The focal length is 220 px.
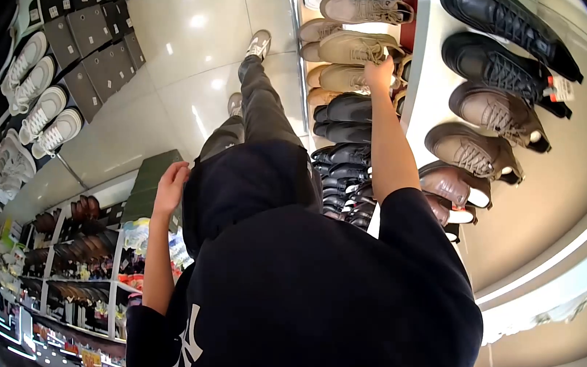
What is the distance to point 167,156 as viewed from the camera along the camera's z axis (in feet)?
4.298

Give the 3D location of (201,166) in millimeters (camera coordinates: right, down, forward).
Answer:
(-236, -45, 537)

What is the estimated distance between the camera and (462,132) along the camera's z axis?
380mm

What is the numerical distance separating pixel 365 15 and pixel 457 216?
2.078 feet

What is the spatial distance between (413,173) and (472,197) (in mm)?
320

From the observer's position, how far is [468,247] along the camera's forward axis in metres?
0.709

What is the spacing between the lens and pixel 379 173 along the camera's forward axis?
34.4 centimetres

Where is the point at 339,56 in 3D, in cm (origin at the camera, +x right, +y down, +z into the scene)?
(13.5, -38.4, 58.7)

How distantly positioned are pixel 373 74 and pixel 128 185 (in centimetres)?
149.8

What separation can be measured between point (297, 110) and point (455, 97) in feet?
3.536

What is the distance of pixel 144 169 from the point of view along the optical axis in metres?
1.273

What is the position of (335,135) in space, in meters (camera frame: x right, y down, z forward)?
(0.160, -0.182, 0.825)

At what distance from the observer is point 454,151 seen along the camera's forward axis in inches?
15.73

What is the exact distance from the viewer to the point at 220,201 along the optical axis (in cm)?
42.7

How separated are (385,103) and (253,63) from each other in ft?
2.297

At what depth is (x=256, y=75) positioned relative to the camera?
0.875 m

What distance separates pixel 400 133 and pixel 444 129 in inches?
5.04

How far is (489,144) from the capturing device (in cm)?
38.1
